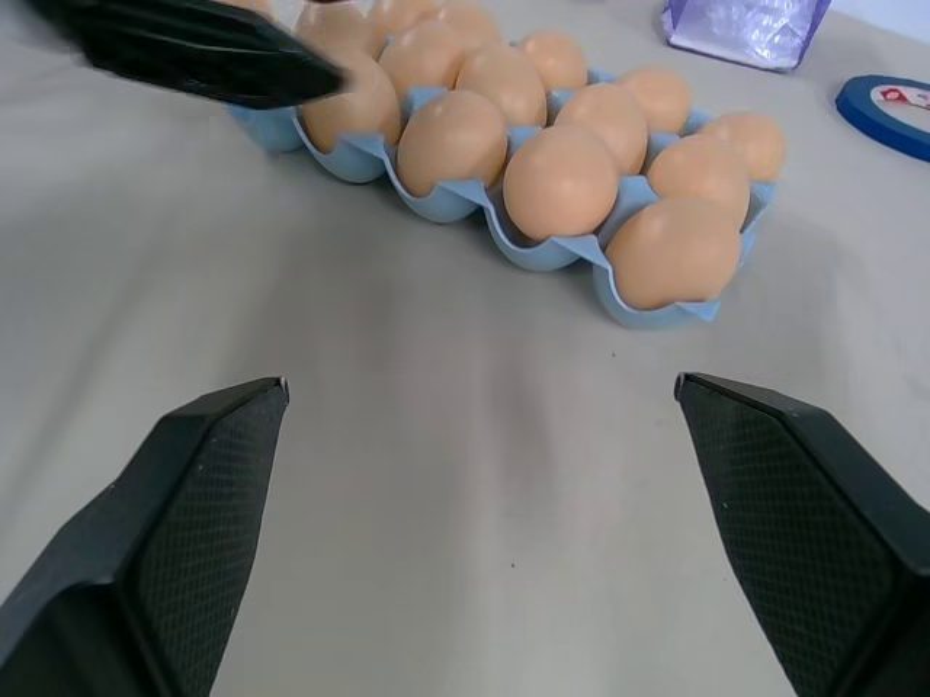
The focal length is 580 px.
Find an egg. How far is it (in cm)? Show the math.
Pixel: (560, 177)
Edges: (504, 188), (616, 174)
Size in the image = sqrt((616 - 504)^2 + (188 - 174)^2) = 113 px
Actual size ≈ 4.2 cm
Distance = focal length * actual size / size in the image = 580 * 4.2 / 113 = 21.6 cm
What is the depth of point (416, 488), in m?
0.171
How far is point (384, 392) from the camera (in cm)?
19.3
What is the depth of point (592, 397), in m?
0.202
